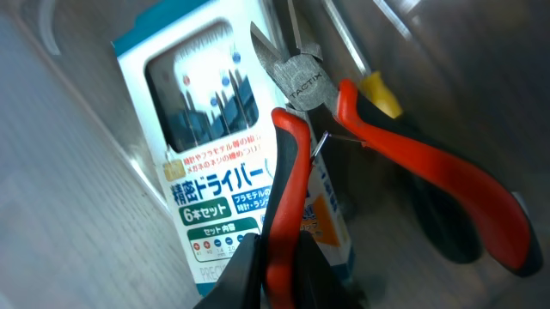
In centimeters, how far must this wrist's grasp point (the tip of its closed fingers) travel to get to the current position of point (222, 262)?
3.7

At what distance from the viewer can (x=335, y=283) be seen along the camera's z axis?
0.060 metres

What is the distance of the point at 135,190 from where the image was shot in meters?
0.165

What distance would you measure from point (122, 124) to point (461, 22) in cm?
19.4

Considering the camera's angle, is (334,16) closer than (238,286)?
No

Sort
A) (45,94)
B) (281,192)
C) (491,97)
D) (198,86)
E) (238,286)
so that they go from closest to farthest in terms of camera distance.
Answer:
(238,286) < (281,192) < (198,86) < (491,97) < (45,94)

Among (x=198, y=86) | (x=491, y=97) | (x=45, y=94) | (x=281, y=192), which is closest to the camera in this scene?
(x=281, y=192)

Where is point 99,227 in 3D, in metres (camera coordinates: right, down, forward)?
(-0.106, 0.045, 0.169)

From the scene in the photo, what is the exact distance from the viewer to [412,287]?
0.156 metres

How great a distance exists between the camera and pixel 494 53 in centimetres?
14.3

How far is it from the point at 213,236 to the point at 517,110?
0.166m

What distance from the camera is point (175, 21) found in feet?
0.373

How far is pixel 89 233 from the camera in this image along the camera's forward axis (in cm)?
16.9

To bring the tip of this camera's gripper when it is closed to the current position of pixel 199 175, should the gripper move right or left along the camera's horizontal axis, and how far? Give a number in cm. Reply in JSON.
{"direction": "left", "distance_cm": 3.0}

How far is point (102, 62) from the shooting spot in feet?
0.527

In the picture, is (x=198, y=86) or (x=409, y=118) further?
(x=409, y=118)

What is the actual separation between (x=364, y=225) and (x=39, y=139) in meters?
0.198

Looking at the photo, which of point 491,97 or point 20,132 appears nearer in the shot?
point 491,97

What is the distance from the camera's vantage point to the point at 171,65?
117 mm

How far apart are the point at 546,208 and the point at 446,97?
0.079m

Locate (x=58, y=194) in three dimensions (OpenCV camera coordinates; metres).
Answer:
(-0.131, 0.025, 0.169)

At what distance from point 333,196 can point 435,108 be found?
80 millimetres

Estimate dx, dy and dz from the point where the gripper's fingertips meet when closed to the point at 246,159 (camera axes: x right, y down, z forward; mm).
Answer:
(-10, -33, 16)

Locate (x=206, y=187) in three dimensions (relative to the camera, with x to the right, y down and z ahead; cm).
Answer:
(-2.8, 1.4, 11.8)

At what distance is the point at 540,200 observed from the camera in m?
0.146

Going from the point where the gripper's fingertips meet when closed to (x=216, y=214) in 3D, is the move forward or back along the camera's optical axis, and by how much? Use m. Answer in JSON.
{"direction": "forward", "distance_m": 0.024}

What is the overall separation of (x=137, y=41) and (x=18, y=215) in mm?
143
